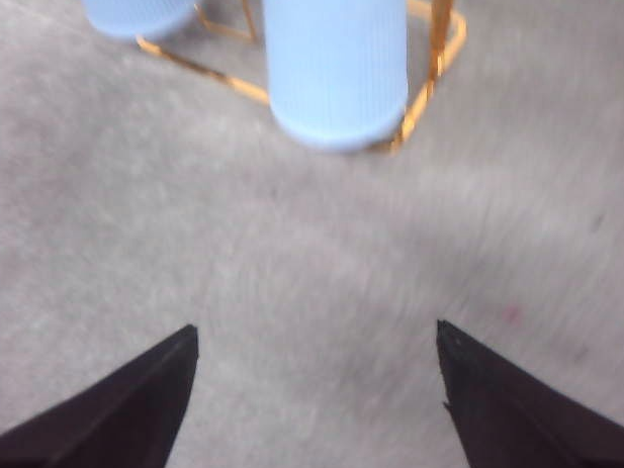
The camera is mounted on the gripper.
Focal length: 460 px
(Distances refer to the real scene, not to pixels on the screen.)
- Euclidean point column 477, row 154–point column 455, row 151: 1.4 cm
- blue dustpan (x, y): Not in frame
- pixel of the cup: column 336, row 64
